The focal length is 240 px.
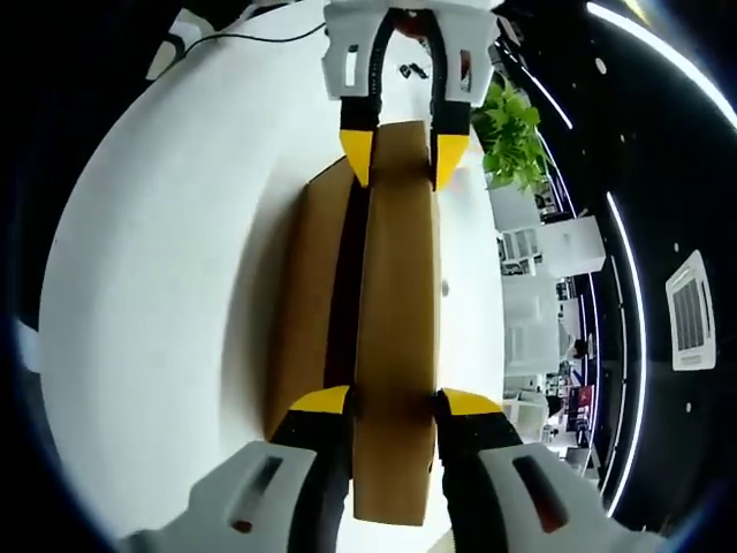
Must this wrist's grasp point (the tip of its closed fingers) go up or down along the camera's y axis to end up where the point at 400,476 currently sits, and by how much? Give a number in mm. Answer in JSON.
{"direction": "down", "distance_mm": 40}

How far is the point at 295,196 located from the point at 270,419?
241mm

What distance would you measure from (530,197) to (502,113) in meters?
1.375

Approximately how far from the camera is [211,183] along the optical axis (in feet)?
0.568

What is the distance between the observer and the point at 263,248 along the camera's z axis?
0.714 feet

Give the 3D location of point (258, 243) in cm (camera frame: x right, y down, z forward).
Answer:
(-12.4, -3.7, 21.4)

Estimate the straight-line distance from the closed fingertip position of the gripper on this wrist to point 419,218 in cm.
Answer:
9.7

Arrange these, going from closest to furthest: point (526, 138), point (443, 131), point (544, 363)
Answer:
point (443, 131), point (526, 138), point (544, 363)

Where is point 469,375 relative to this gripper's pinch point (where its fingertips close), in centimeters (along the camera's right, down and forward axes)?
(20.4, 18.4, 43.5)

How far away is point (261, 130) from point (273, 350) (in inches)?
9.72

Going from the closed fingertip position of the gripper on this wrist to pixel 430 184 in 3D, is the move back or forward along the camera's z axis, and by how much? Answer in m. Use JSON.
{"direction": "forward", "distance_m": 0.030}

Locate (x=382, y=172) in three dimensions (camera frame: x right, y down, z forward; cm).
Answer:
(-0.1, -7.9, 16.4)

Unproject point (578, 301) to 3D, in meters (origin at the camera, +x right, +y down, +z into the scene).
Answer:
(4.165, 0.433, 4.006)

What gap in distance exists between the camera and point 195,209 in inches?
6.32

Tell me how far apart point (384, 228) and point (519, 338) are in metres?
1.026

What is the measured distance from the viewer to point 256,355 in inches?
7.72

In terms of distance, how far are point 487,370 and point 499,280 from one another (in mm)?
421

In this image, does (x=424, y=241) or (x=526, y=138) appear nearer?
(x=424, y=241)

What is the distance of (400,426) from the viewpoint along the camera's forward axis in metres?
0.102

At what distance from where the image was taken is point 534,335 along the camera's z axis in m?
0.905

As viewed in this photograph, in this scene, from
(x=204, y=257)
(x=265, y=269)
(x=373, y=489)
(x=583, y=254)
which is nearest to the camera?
(x=373, y=489)

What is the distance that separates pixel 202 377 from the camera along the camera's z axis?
14.9 cm

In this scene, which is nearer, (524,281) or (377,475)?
(377,475)

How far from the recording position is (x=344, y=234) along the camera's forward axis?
7.49 inches

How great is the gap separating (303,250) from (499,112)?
607mm

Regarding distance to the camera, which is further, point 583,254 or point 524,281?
point 583,254

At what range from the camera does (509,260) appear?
2.971 m
